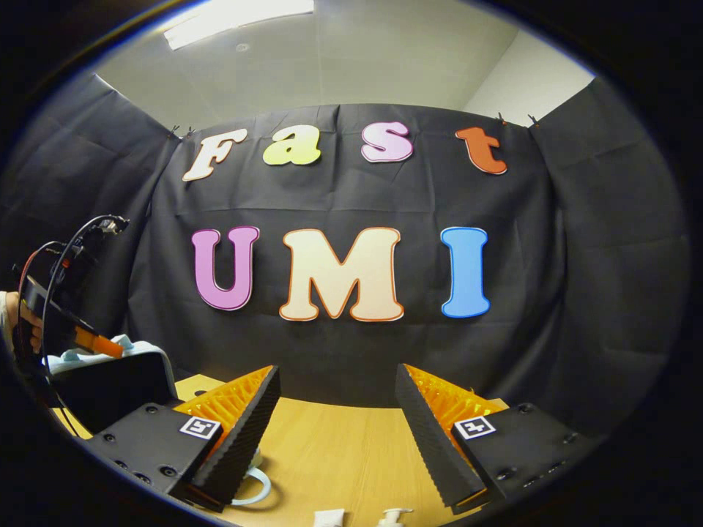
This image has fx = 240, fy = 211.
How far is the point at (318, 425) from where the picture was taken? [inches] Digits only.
20.9
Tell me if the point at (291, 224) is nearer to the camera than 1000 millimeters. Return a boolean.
true
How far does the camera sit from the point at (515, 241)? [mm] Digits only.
676
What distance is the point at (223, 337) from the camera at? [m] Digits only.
0.718
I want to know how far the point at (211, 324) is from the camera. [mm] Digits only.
728
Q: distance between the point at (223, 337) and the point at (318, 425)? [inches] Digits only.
18.7
